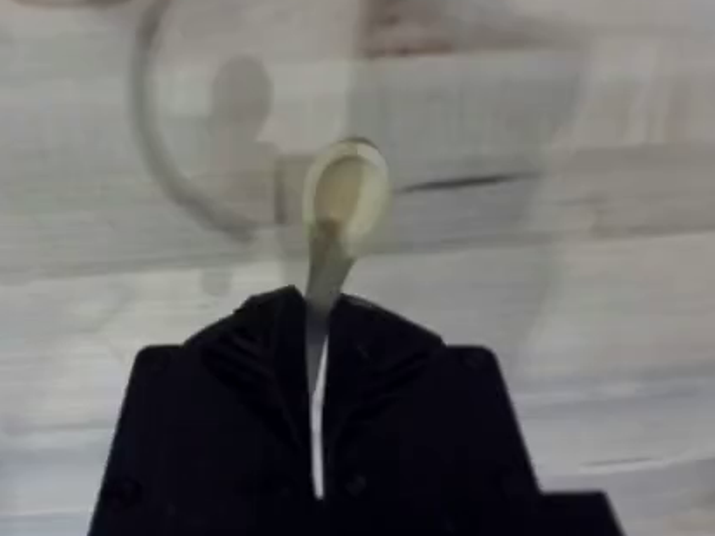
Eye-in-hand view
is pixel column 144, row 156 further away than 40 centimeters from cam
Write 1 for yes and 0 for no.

0

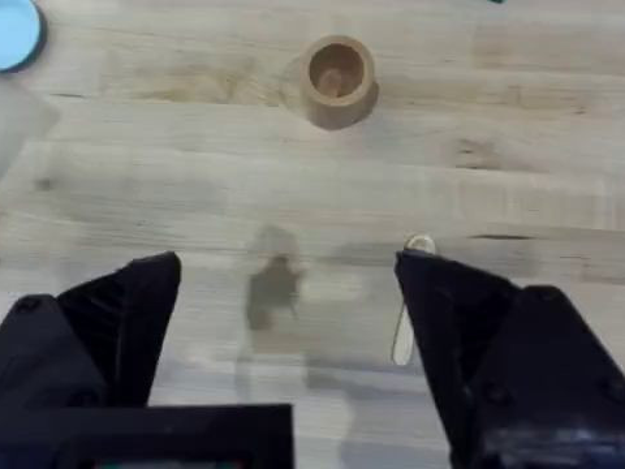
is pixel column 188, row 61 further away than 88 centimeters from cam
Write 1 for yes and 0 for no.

0

